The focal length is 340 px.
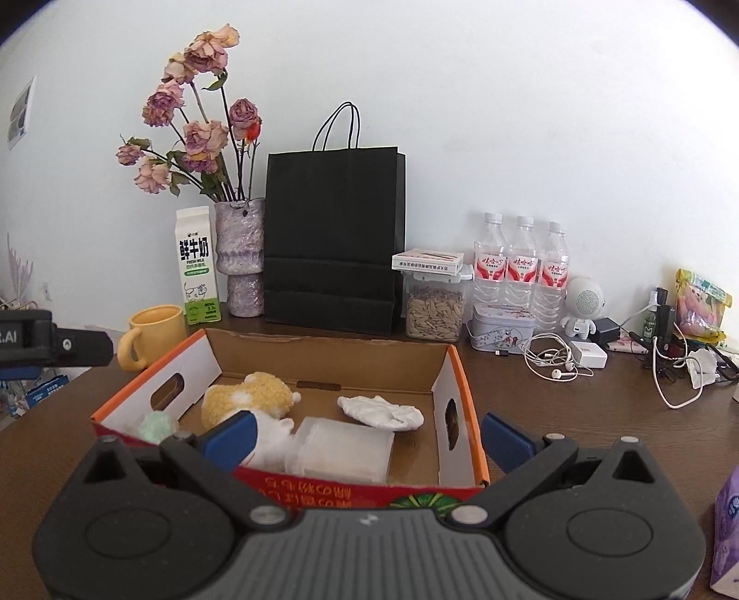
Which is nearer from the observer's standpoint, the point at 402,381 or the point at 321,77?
the point at 402,381

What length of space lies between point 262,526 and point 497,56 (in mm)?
763

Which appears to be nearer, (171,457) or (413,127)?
(171,457)

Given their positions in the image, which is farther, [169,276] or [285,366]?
[169,276]

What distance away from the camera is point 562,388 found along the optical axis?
1.446 ft

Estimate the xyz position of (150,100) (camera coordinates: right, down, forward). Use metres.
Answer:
(-0.372, -0.394, 0.387)

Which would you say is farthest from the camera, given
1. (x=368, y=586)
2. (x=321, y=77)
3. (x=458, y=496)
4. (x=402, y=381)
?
(x=321, y=77)

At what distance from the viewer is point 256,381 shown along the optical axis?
341mm

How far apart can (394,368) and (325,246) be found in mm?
280

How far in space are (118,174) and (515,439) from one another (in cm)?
118.0

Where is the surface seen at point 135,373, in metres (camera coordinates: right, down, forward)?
(-0.368, 0.061, 0.443)

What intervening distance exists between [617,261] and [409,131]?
1.621ft

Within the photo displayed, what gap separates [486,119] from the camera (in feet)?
1.752

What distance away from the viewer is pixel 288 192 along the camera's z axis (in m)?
0.572

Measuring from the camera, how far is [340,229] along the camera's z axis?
22.49 inches

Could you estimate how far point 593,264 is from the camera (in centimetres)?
57.9

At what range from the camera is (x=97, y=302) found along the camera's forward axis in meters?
0.964

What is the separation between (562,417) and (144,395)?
48.6 cm

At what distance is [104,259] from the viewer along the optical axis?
0.885 meters

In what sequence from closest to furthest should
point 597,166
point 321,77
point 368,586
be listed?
point 368,586
point 597,166
point 321,77

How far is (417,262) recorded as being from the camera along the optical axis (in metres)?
0.500

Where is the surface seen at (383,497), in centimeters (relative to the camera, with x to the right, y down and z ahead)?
(0.8, 10.6, 20.4)

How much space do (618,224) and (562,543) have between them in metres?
0.725
